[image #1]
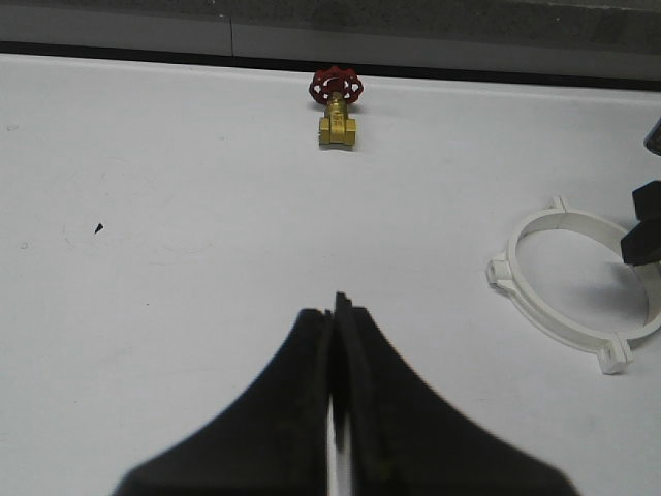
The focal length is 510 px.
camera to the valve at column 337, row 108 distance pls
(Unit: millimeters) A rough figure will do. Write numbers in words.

four hundred seventy-nine millimetres

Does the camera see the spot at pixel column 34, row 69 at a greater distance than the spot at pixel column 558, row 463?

yes

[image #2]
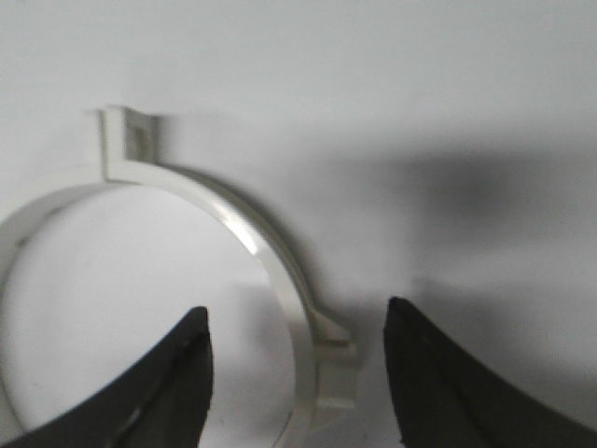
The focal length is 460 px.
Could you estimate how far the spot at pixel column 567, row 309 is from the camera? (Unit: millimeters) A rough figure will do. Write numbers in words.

one hundred thirty-four millimetres

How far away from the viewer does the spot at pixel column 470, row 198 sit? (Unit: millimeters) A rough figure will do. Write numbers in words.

one hundred thirty-seven millimetres

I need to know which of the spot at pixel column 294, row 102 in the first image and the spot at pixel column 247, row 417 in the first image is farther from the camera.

the spot at pixel column 294, row 102 in the first image

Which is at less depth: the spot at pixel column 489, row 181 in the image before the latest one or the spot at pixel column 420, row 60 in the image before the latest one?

the spot at pixel column 489, row 181 in the image before the latest one

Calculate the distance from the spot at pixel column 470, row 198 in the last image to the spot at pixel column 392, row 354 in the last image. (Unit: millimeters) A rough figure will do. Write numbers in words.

fifty-five millimetres

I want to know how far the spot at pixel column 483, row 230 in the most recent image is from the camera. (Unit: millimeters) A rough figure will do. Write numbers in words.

one hundred thirty-six millimetres

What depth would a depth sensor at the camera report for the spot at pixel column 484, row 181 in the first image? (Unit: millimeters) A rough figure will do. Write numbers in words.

four hundred sixty-seven millimetres

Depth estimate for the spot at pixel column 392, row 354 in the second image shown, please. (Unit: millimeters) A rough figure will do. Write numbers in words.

one hundred nine millimetres

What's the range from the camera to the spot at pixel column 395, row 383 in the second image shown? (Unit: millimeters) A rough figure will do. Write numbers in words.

one hundred seven millimetres

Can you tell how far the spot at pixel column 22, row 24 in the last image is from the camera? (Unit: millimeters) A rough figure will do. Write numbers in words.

one hundred fifty-four millimetres

